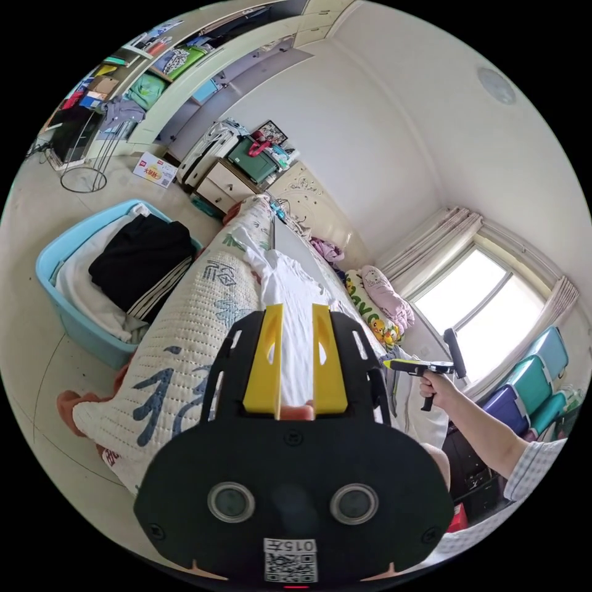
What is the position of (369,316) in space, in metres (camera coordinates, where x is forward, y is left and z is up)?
(1.571, -0.671, -0.143)

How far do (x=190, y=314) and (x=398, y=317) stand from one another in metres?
1.684

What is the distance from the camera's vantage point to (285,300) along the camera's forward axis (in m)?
0.401

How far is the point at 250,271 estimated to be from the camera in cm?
39.2

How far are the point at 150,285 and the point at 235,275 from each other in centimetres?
27.6

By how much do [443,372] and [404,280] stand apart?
224.1cm

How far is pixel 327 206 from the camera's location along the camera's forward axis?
2083mm

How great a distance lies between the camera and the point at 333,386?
6.7cm

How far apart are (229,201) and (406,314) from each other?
2.051 metres

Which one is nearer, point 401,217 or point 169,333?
point 169,333

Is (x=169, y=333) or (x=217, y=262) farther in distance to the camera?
(x=217, y=262)

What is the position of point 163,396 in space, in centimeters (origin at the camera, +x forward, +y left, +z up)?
(11.1, 12.0, -8.5)

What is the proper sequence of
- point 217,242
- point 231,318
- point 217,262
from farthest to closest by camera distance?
1. point 217,242
2. point 217,262
3. point 231,318

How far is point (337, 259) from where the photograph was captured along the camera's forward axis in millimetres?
2184

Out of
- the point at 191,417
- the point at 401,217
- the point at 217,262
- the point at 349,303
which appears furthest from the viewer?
the point at 401,217

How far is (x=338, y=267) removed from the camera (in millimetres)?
2452

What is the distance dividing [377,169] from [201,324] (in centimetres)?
271.8

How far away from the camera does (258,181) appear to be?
1559 mm

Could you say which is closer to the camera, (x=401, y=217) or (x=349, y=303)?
(x=349, y=303)

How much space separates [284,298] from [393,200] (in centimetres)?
270.2

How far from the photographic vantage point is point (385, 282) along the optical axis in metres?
1.779

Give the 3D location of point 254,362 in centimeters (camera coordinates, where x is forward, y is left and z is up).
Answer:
(7.7, 2.1, -2.9)

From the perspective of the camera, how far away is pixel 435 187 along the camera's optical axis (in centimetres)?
194.2
